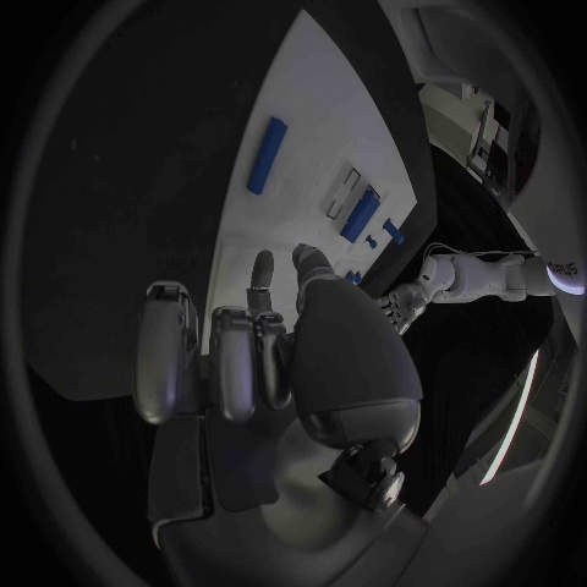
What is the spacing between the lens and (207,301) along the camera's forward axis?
0.645 feet

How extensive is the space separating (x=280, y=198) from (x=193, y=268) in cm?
10.8

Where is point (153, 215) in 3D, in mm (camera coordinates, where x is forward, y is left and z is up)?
(106, 115, 52)

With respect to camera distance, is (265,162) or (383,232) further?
(383,232)

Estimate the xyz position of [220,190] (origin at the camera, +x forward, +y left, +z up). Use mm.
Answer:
(124, 59, 70)

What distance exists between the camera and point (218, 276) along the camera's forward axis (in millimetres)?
175

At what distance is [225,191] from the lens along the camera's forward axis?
0.126 meters

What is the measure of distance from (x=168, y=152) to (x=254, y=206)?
0.084 meters

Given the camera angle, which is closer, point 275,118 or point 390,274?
point 275,118

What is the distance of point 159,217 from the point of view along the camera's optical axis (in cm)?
10.9

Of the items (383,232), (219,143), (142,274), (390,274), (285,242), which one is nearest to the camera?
(219,143)

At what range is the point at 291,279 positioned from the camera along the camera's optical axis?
0.249 meters

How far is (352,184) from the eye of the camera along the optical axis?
0.171 m

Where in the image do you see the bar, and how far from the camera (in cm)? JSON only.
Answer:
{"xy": [267, 155], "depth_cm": 10.6}

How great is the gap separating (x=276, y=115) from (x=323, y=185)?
0.083 meters

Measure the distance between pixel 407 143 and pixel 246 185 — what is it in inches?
9.99

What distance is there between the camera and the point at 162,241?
12.3 centimetres

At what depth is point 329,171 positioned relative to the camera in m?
0.158
